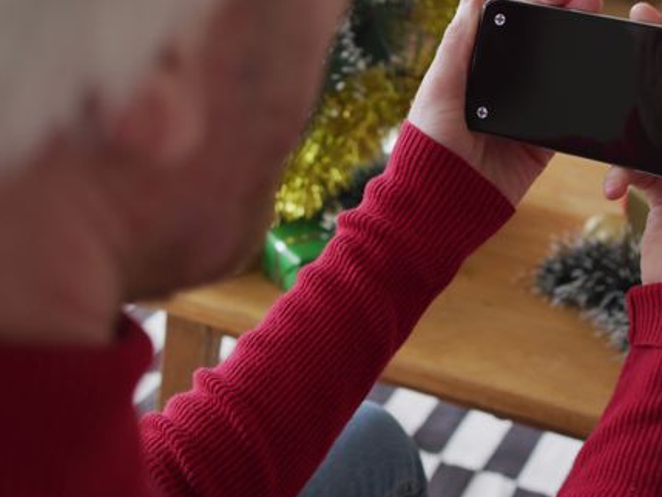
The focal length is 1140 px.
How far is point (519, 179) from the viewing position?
78 centimetres

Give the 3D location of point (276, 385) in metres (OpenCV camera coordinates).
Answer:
(-0.03, 0.08, 0.68)

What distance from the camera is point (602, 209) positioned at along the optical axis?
1.09 m

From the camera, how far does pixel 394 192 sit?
29.5 inches

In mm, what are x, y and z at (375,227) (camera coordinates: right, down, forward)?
(29, -13, 734)

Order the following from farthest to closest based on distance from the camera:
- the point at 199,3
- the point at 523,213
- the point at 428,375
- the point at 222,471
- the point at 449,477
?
1. the point at 449,477
2. the point at 523,213
3. the point at 428,375
4. the point at 222,471
5. the point at 199,3

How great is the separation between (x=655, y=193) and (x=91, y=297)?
50 cm

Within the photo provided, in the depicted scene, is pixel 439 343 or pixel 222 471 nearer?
pixel 222 471

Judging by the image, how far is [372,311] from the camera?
712 mm

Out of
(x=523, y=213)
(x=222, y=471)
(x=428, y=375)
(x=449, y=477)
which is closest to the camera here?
(x=222, y=471)

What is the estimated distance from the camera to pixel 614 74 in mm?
718

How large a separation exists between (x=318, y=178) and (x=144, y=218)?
69 centimetres

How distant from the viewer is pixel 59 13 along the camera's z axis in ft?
0.89

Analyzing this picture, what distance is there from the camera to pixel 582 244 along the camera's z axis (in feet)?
3.23

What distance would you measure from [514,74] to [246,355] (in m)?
0.25

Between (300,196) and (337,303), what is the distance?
0.31 meters

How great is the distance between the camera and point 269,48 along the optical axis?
1.08ft

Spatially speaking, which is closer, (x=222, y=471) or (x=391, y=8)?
(x=222, y=471)

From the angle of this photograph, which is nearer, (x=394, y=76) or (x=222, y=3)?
(x=222, y=3)

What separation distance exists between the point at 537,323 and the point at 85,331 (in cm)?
64

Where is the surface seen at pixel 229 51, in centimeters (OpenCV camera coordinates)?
(-3, -5, 31)

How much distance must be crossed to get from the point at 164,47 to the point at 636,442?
0.43 m

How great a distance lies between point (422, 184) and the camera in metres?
0.74
